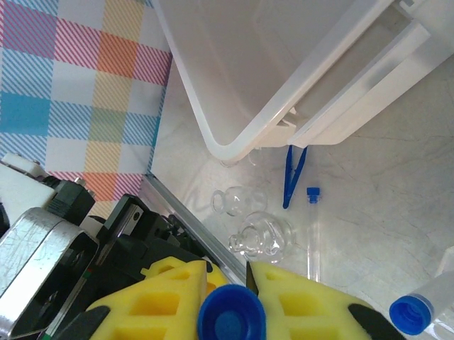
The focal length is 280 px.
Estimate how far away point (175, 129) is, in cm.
67.1
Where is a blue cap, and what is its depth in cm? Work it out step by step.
Position in the image: (232, 312)
Endpoints: (199, 312), (264, 312)
Size in pixels = 264 − 199 = 65 px
Real size ≈ 1.4 cm
Distance = focal length × real size / size in pixels = 280 × 1.4 / 65 = 6.0 cm
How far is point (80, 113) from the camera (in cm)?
67.1
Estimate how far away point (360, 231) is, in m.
0.313
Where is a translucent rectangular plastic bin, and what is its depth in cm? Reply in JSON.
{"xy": [296, 72], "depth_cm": 17.8}
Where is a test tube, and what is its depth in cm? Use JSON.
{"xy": [314, 267], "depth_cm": 35.7}
